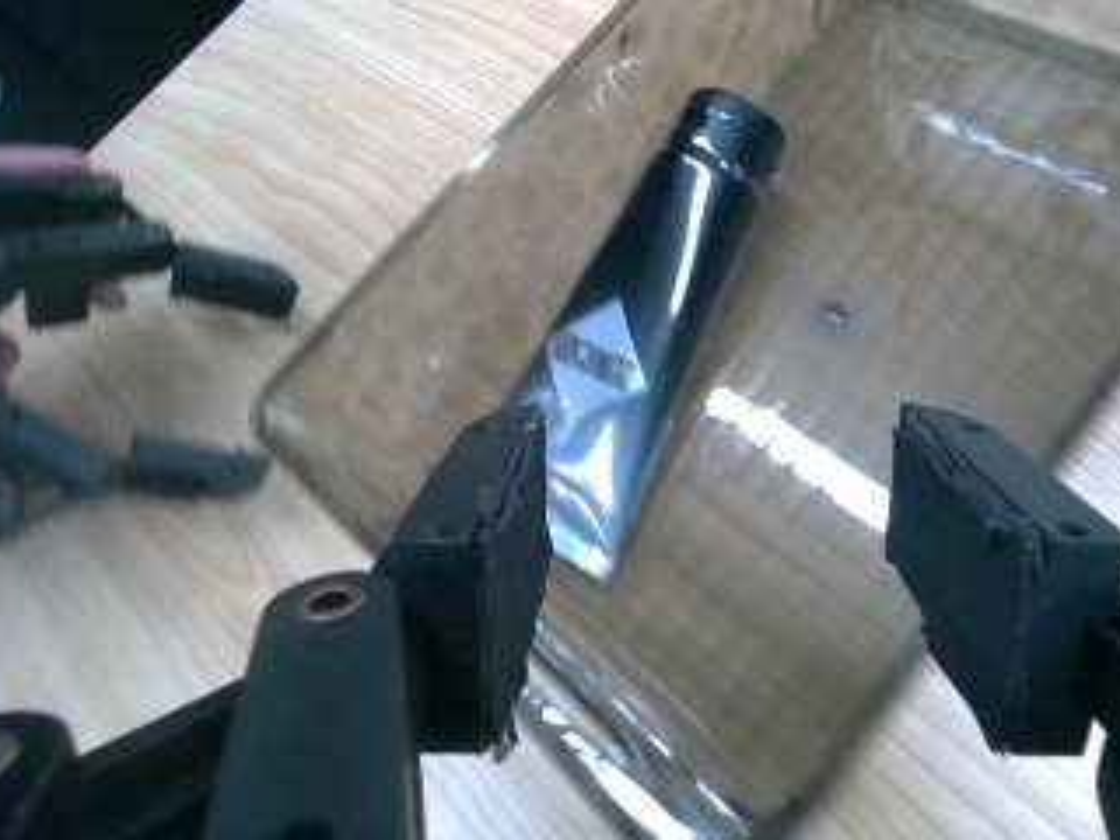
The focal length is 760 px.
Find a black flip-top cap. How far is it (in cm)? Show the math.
Location: (722, 127)
Edges: (684, 110), (781, 158)
Size in the image = √((781 − 684)² + (158 − 110)²) = 108 px
True size ≈ 3.3 cm
Depth = focal length × true size / size in the image = 760 × 3.3 / 108 = 23.2 cm
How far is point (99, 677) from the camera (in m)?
0.263
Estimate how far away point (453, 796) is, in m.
0.215
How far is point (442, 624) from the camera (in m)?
0.073
